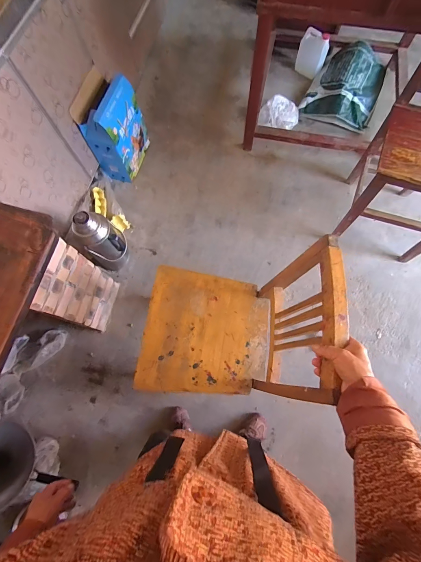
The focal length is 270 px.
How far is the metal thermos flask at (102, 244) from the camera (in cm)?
120.5
